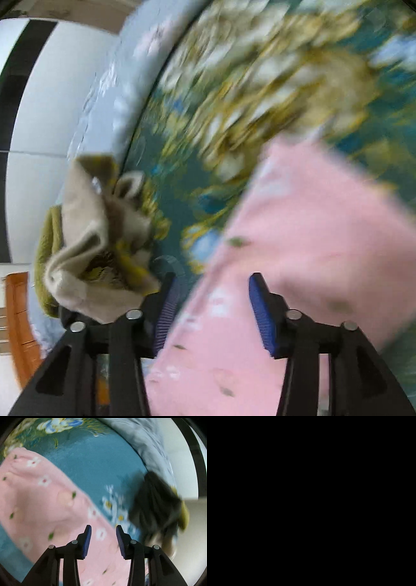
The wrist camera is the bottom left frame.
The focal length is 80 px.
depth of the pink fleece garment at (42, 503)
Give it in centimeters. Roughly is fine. approximately 12 centimeters
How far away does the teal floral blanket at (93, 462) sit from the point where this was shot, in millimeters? approximately 196 millimeters
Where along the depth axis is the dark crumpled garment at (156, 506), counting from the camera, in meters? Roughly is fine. approximately 0.22 meters
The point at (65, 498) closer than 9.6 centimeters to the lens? no
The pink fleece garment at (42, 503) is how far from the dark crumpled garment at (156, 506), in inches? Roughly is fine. approximately 12 inches
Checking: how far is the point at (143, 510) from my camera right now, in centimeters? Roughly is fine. approximately 26 centimeters
